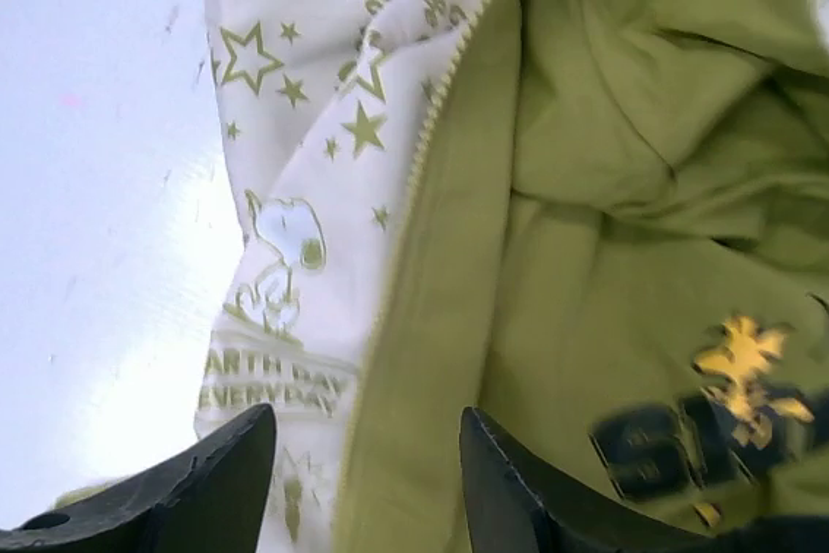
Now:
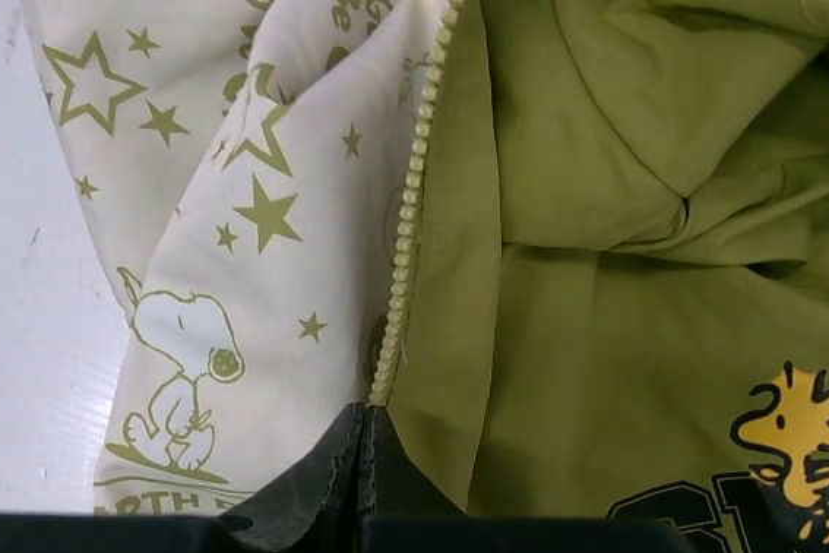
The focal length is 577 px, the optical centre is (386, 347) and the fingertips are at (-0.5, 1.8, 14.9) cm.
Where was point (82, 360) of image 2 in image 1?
[211, 260]
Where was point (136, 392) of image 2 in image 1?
[249, 272]
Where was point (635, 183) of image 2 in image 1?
[634, 151]
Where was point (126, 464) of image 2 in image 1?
[234, 320]
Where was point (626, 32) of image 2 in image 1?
[636, 46]
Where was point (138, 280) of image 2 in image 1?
[259, 200]
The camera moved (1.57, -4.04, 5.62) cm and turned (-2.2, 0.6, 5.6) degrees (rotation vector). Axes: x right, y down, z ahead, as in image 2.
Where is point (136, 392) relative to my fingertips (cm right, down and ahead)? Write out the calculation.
In image 1: (249, 272)
Lens distortion: small
Without the rotation = (249, 272) rotated by (2.2, -0.6, -5.6) degrees = (234, 263)
Shift in y = 263 - 392 = -129 px
Pixels from centre = 263 - 347 = -84 px
Depth = (focal length × move down - pixels from centre × move ahead) / shift = (577 × (-4.04) - (-84) × 5.62) / (-129) = (-2331.08 - (-472.08)) / (-129) = -1859 / (-129) = 14.4 cm
Right of the camera = (x - centre x) × depth / focal length = (136 - 386) × 14.4 / 577 = -6.2 cm
Down from the camera = (y - centre y) × depth / focal length = (392 - 347) × 14.4 / 577 = 1.1 cm
From the fingertips = (right, down, depth) - fingertips = (-6.2, 1.1, 14.4) - (-0.5, 1.8, 14.9) = (-5.7, -0.7, -0.5) cm
If I closed now, would that point be between the fingertips? no
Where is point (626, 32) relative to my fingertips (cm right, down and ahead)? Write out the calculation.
In image 1: (636, 46)
Lens distortion: too large to triangulate
Depth ≈ 13.8 cm
Right of the camera = (x - centre x) × depth / focal length = (626 - 386) × 13.8 / 577 = 5.7 cm
Down from the camera = (y - centre y) × depth / focal length = (32 - 347) × 13.8 / 577 = -7.5 cm
From the fingertips = (right, down, depth) - fingertips = (5.7, -7.5, 13.8) - (-0.5, 1.8, 14.9) = (6.2, -9.3, -1.1) cm
If I closed now, would that point be between the fingertips? no
